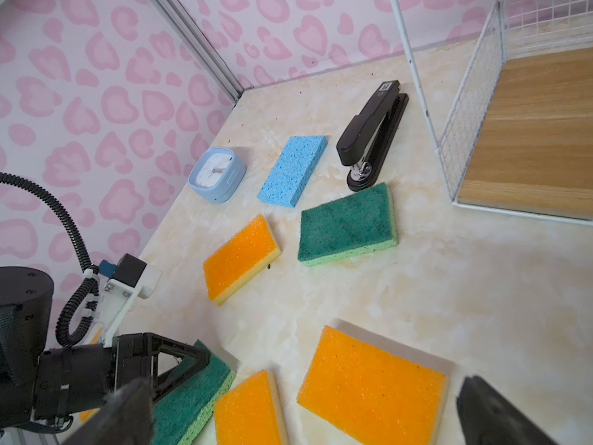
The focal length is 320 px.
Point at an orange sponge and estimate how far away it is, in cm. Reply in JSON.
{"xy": [374, 401], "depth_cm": 25.6}
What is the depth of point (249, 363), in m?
0.361
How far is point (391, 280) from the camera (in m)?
0.323
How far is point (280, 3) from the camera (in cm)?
58.0
